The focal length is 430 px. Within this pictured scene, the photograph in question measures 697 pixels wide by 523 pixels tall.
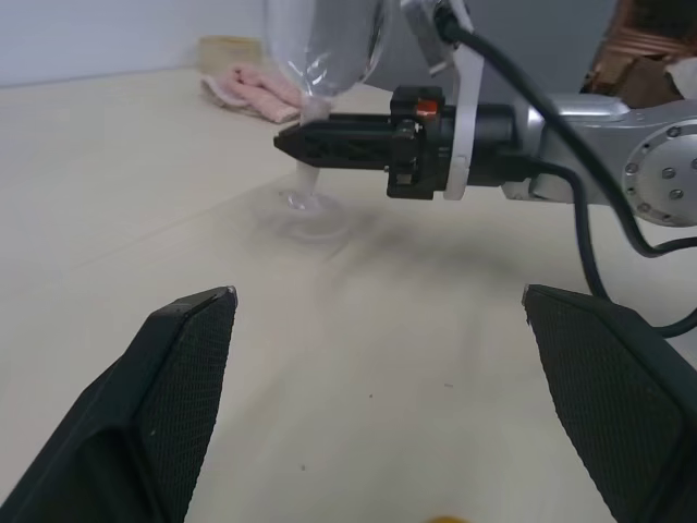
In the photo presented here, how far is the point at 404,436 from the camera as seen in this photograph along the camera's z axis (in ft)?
0.659

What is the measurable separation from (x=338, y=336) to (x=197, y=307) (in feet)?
0.557

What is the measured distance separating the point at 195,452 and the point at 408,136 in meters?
0.198

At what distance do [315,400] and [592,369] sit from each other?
0.155 meters

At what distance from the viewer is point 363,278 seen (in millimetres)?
291

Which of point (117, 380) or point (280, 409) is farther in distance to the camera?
point (280, 409)

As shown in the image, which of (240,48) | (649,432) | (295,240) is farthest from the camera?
(240,48)

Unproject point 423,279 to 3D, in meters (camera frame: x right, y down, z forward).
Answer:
(0.052, 0.011, 0.297)

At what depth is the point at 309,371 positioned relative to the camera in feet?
0.738

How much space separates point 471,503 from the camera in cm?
17.9

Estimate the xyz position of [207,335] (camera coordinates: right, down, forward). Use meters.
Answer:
(-0.027, 0.014, 0.082)

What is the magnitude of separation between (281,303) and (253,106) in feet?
1.160

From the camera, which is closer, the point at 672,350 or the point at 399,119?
the point at 672,350

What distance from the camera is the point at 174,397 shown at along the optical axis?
68 mm

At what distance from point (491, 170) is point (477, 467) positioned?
6.15 inches

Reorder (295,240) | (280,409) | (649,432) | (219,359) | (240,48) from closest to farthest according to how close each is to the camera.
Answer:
(649,432), (219,359), (280,409), (295,240), (240,48)

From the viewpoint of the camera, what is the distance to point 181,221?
320 millimetres

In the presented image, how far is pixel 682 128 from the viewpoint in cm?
20.6

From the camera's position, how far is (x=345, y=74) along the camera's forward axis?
23.6cm

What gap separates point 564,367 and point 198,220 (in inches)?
11.41

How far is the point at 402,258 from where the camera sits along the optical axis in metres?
0.315

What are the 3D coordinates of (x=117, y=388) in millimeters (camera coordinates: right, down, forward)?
(-33, 18, 62)

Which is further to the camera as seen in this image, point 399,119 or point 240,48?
point 240,48
